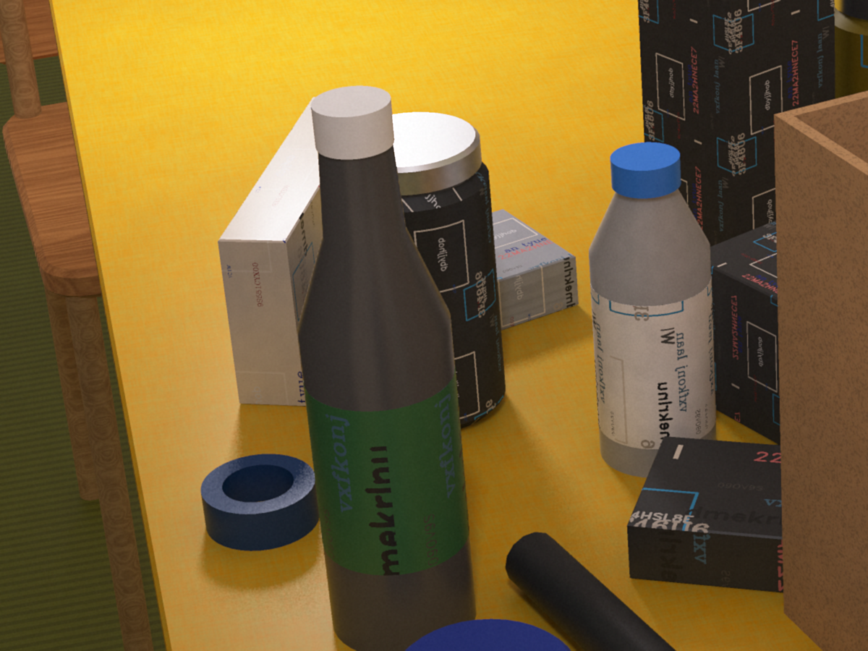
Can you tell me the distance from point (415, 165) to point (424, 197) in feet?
0.053

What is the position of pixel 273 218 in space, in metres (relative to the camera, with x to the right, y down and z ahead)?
(-0.076, -0.051, 1.182)

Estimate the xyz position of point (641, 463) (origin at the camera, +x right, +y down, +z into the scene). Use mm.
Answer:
(93, 62, 1115)

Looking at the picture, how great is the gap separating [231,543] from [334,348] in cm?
17.4

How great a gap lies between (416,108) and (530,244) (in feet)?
0.887

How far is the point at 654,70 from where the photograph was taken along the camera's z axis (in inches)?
49.61

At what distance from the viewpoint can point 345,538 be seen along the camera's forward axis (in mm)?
990

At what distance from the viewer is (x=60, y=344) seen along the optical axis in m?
2.682

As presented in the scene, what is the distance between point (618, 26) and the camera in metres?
1.615

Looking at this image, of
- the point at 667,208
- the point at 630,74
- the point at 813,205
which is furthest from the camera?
the point at 630,74

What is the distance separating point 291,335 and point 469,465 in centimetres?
11.1

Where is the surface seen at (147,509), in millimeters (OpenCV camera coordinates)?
(-130, 83, 1128)

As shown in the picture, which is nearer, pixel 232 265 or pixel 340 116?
pixel 340 116

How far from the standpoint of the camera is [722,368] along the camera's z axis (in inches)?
45.24

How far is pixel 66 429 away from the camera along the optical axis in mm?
2920

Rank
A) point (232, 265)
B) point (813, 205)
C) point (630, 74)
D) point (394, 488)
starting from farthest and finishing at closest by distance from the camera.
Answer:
point (630, 74)
point (232, 265)
point (394, 488)
point (813, 205)

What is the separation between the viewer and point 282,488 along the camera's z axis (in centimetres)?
112.0

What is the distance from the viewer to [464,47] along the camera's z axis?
1604 millimetres

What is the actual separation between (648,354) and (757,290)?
0.061m

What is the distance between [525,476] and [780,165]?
258mm

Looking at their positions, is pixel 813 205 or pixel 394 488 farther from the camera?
pixel 394 488

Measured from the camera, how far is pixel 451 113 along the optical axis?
1.508m

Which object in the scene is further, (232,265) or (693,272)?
(232,265)
